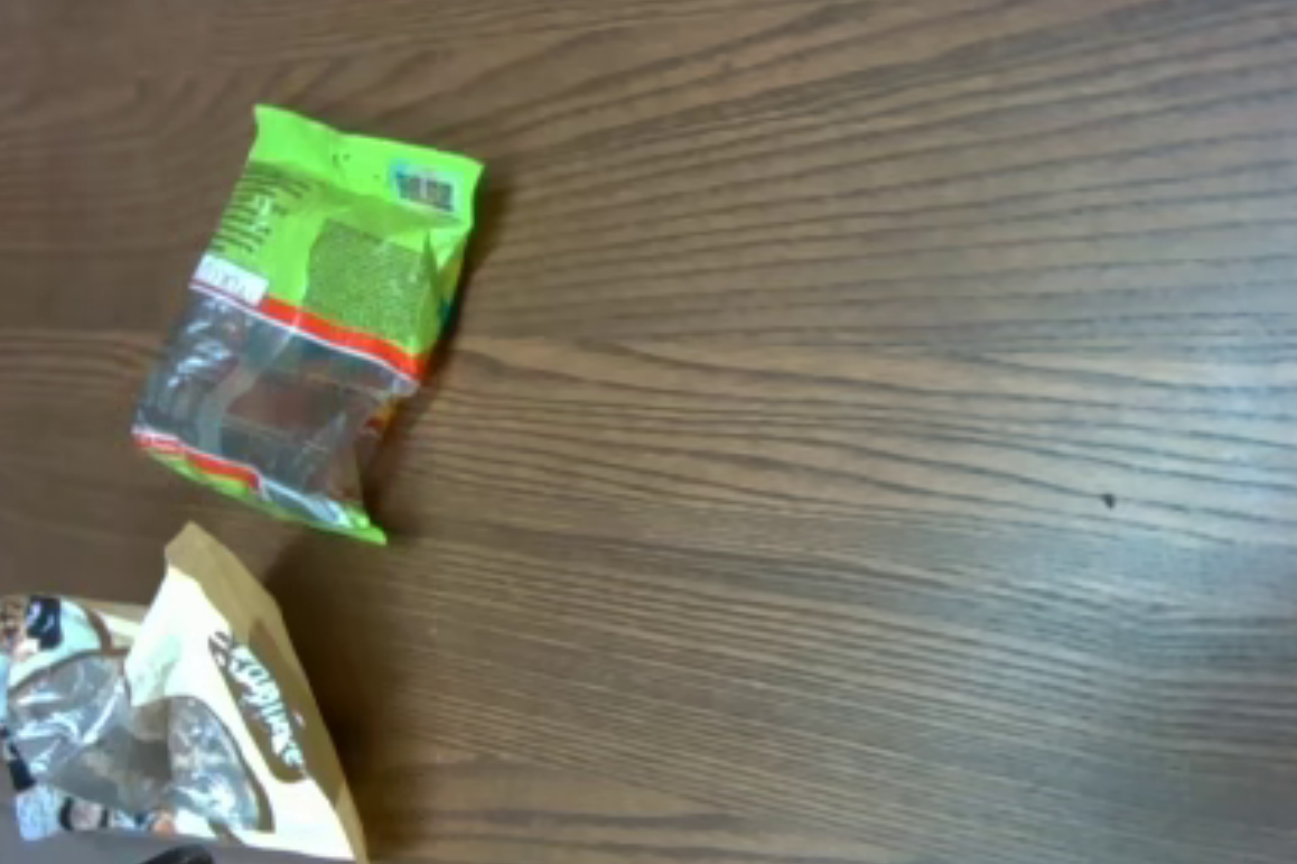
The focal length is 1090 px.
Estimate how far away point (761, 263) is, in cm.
38.7
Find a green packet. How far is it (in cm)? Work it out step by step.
Pixel: (283, 378)
Edge pixels: (252, 501), (358, 137)
Size in pixels = √((358 − 252)² + (501 − 137)²) = 379 px
Actual size ≈ 15.4 cm
Distance from the camera = focal length × actual size / size in pixels = 1090 × 15.4 / 379 = 44.3 cm
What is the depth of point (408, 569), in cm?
44.7
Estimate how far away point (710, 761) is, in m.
0.387
